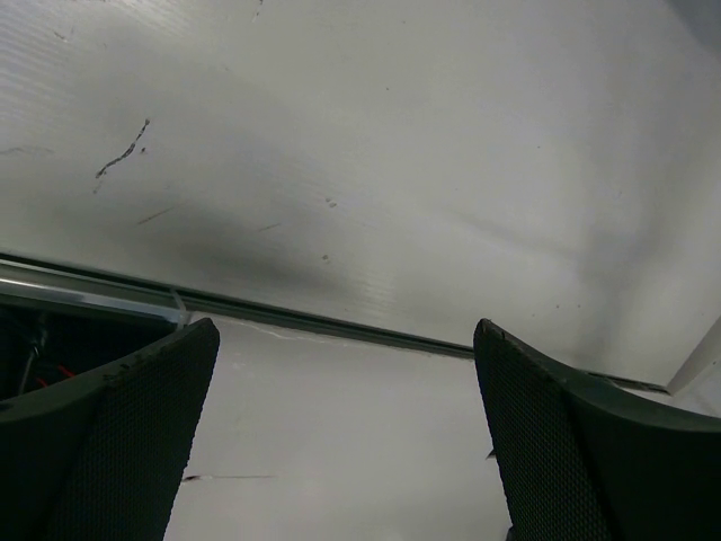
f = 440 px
[request] please estimate depth for the surface at (451, 136)
[reply] Depth: 31.0 cm.
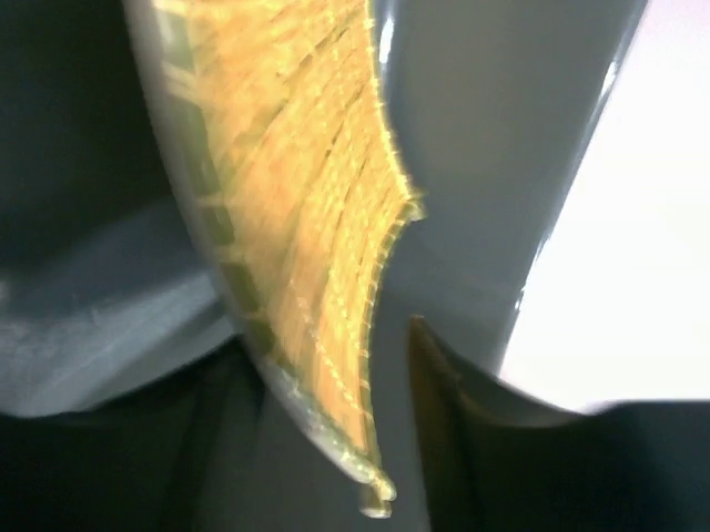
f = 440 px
[request] please estimate depth for the surface at (675, 471)
[reply] Depth: 3.0 cm.
